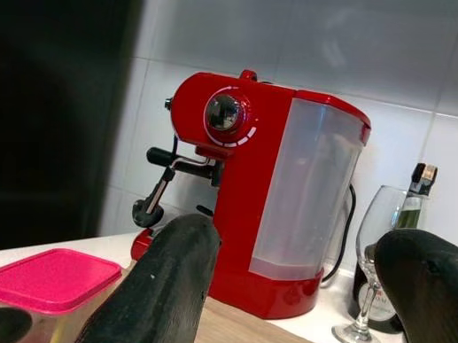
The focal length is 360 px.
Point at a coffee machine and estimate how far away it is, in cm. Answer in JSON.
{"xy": [262, 186], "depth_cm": 43.8}
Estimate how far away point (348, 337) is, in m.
0.441
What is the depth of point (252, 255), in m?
0.445
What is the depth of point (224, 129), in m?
0.440
